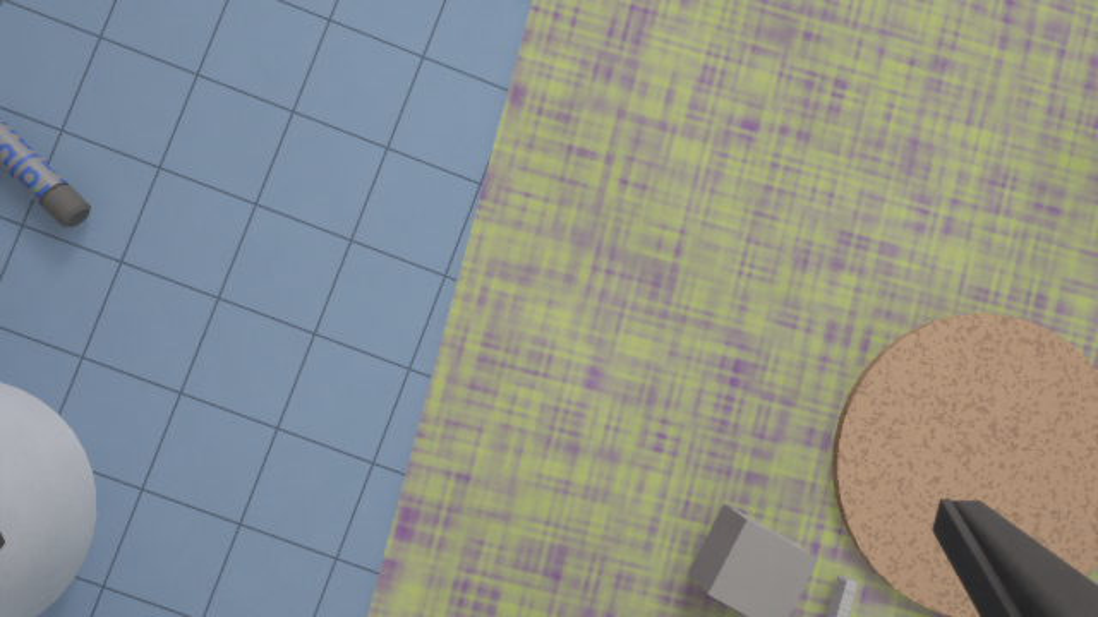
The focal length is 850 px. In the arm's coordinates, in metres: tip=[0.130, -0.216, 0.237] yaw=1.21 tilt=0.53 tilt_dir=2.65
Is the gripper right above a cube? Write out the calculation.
Cube: pixel (752, 566)
Where the gripper would land: (479, 402)
Error right in the image ≈ 0.073 m
Error up in the image ≈ -0.044 m
Image right, in the arm's axes = (cos(yaw), sin(yaw)) = (cos(1.21), sin(1.21)) = (0.353, 0.936)
Image up, in the arm's axes = (-sin(yaw), cos(yaw)) = (-0.936, 0.353)
Move = error right × image right + error up × image up = 0.073 × (0.353, 0.936) + (-0.044) × (-0.936, 0.353) = (0.067, 0.053) m
New position = tip + move = (0.130, -0.216) + (0.067, 0.053) = (0.197, -0.163) m
Length of the move = √(0.067² + 0.053²) = 0.085 m
Lined up (within 0.02 m)? 0.085 ≥ 0.02, so no
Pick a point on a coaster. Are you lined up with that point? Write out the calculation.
Coaster: pixel (968, 441)
Where the gripper would land: (479, 402)
Error right in the image ≈ 0.145 m
Error up in the image ≈ -0.014 m
Image right, in the arm's axes = (cos(yaw), sin(yaw)) = (cos(1.21), sin(1.21)) = (0.353, 0.936)
Image up, in the arm's axes = (-sin(yaw), cos(yaw)) = (-0.936, 0.353)
Move = error right × image right + error up × image up = 0.145 × (0.353, 0.936) + (-0.014) × (-0.936, 0.353) = (0.064, 0.131) m
New position = tip + move = (0.130, -0.216) + (0.064, 0.131) = (0.194, -0.085) m
Length of the move = √(0.064² + 0.131²) = 0.146 m
Lined up (within 0.02 m)? 0.146 ≥ 0.02, so no
